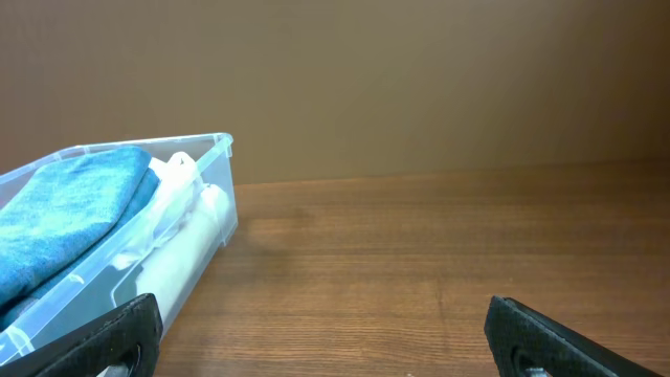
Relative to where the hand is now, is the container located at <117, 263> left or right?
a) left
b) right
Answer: a
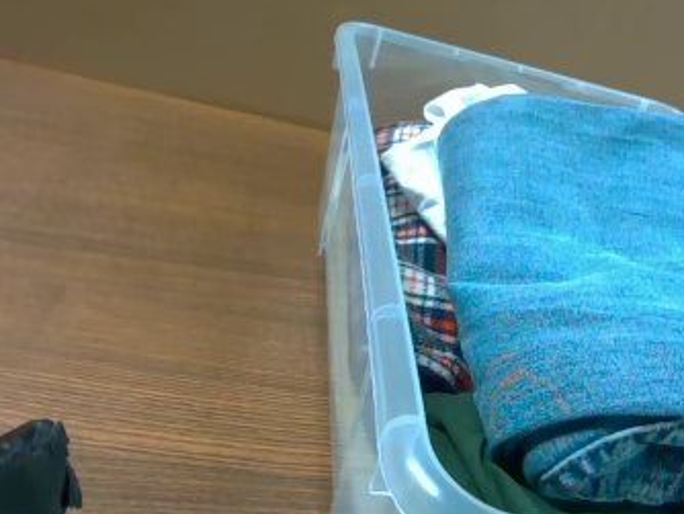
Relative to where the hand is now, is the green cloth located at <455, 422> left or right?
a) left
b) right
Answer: b
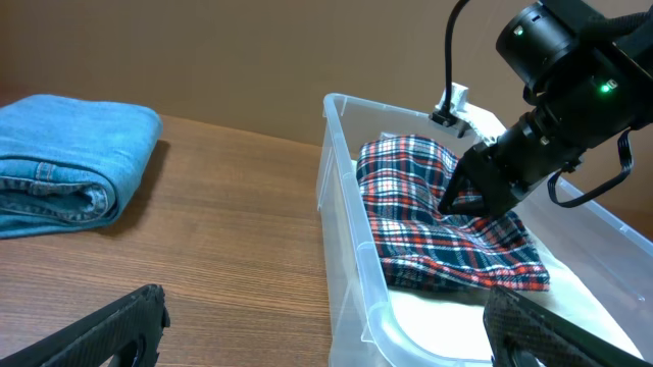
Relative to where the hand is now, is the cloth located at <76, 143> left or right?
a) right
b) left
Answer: b
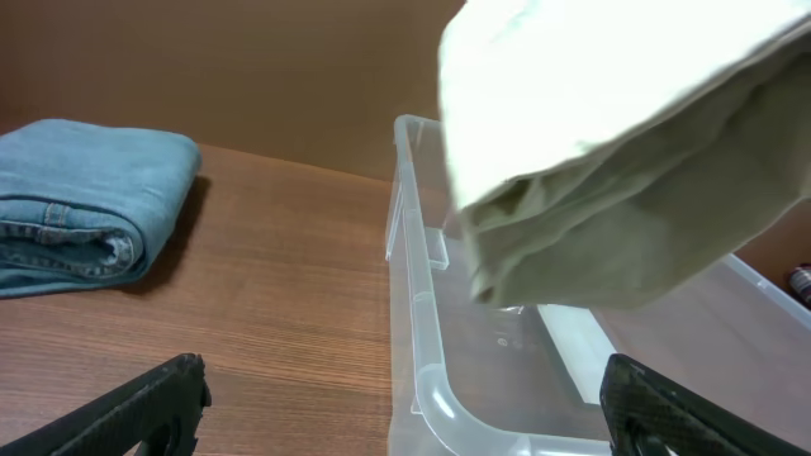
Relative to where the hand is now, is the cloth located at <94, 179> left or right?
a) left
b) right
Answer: a
